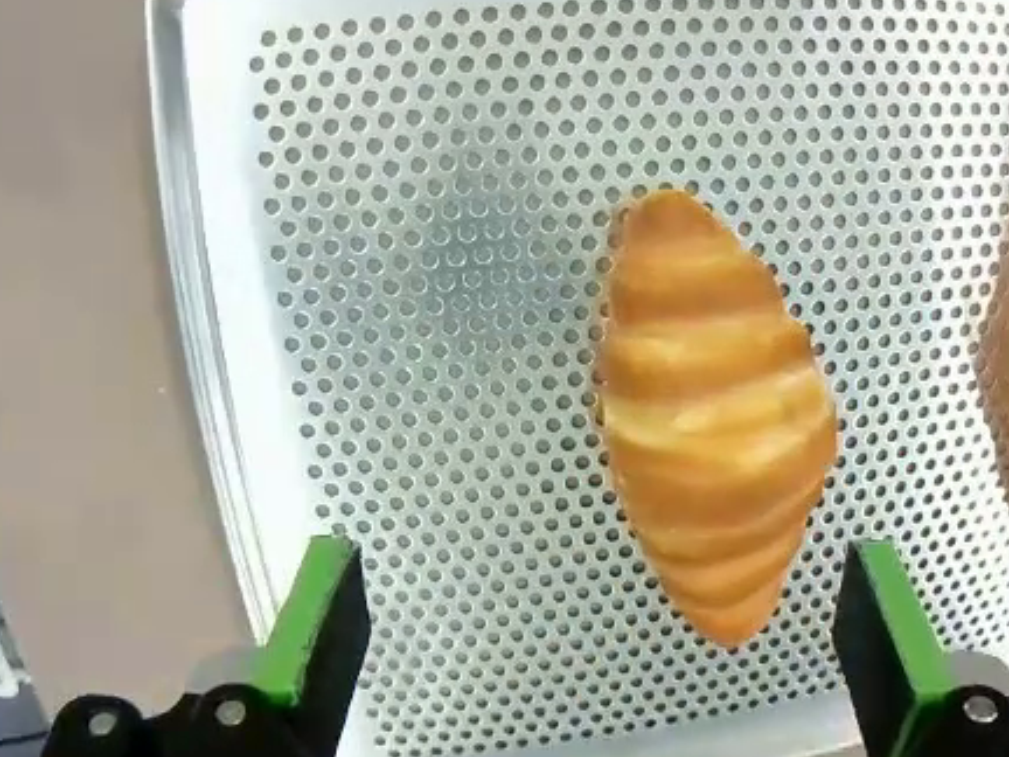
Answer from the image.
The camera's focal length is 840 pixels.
Is the croissant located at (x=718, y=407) neither left of the centre nor in the exact middle of the photo?
Yes.
If the robot grabbed at the view's centre and missed the croissant, which way should the next attempt move, left or right?
Right.
Which of the croissant or the perforated metal tray located at (x=409, y=115) would a compact lightbox more easily hold for photographing?
The croissant.
